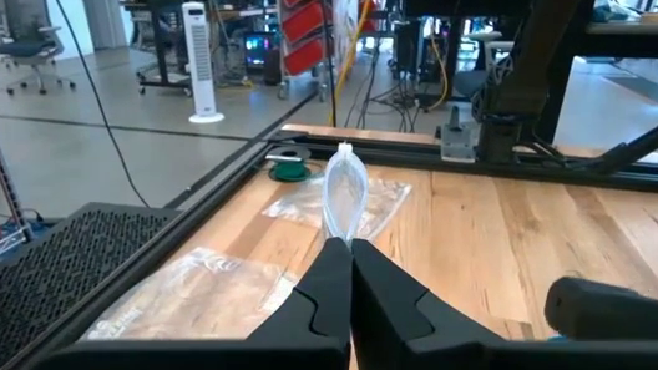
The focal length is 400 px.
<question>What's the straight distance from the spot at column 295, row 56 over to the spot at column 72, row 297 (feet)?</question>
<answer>I'd say 11.3 ft.</answer>
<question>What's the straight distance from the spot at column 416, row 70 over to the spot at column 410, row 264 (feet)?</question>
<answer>I'd say 10.8 ft.</answer>
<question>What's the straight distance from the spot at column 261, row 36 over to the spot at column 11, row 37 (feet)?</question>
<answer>I'd say 8.0 ft.</answer>
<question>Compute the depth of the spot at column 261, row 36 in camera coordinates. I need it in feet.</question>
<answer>Approximately 13.2 ft.</answer>
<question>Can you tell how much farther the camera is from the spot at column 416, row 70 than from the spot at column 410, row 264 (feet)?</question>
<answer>Approximately 10.0 ft.</answer>
